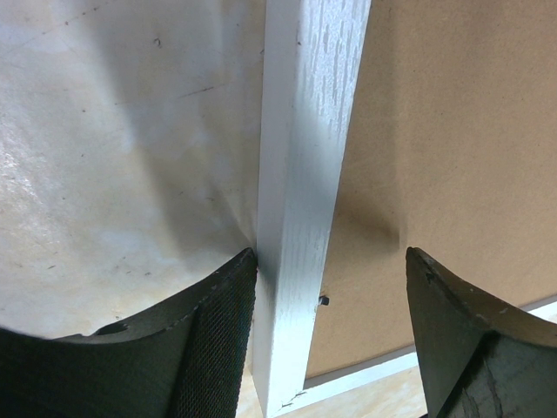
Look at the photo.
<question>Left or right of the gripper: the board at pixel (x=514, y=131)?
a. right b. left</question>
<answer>a</answer>
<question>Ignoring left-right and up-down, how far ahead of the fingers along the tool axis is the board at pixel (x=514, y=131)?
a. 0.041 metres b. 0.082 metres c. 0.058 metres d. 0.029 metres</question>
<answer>a</answer>
